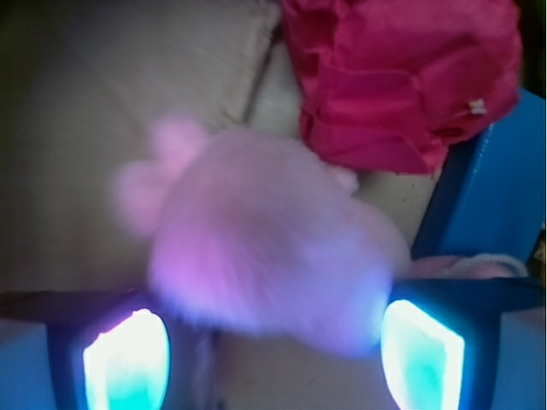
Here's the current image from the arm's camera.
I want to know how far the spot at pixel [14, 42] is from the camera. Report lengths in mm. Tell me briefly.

Depth: 88 millimeters.

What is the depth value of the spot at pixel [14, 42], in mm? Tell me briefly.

Depth: 88 millimeters.

